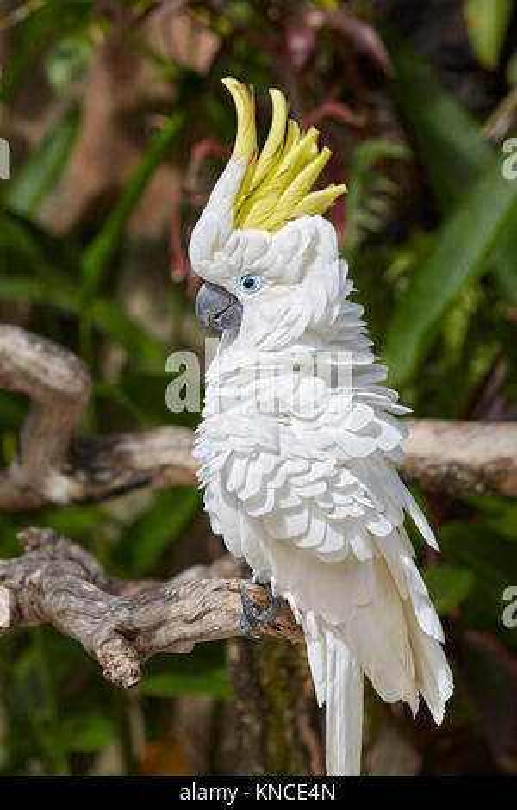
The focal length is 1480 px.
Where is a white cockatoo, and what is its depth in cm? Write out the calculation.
Position in the image: (309, 435)
Edges: (231, 83), (355, 771)
Size in pixels = √((355 − 231)² + (771 − 83)²) = 699 px
True size ≈ 42.5 cm
Distance = focal length × true size ÷ size in pixels = 1480 × 42.5 ÷ 699 = 90.0 cm
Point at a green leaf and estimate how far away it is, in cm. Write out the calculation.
Position in the image: (128, 205)
Edges: (85, 293), (178, 112)
Size in pixels = √((178 − 85)² + (293 − 112)²) = 203 px
True size ≈ 19.9 cm
Distance = focal length × true size ÷ size in pixels = 1480 × 19.9 ÷ 203 = 145.1 cm
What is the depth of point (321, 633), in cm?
91.0
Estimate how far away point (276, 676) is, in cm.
118.5
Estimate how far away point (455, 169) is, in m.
1.52
